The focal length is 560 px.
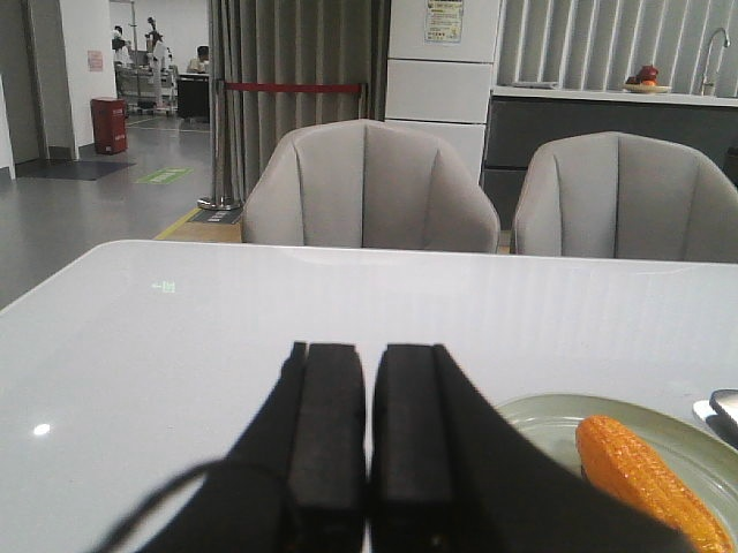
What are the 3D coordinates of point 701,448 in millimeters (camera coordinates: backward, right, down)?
(-406, 237, 141)

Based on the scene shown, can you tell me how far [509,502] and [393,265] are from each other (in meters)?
0.760

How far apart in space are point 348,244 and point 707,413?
2.605 feet

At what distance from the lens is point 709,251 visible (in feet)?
3.647

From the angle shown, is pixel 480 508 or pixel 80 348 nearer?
pixel 480 508

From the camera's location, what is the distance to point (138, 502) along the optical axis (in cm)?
36.4

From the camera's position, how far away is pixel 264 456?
0.256 feet

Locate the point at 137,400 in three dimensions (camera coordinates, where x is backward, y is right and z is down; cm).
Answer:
(-47.3, -19.3, 12.4)

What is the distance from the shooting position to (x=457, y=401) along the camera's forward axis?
0.090 metres

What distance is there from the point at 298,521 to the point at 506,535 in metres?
0.027

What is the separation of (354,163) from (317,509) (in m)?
1.111

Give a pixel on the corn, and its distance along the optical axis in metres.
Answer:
[639,476], 0.342 metres

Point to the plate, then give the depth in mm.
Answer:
(541,419), 440 mm

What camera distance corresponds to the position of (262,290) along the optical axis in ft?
2.334

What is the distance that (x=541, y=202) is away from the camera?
111.7 cm

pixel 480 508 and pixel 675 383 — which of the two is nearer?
pixel 480 508

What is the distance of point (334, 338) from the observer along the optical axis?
0.597m

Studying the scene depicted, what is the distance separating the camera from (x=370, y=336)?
1.980 ft

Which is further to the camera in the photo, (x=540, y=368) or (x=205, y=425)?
(x=540, y=368)
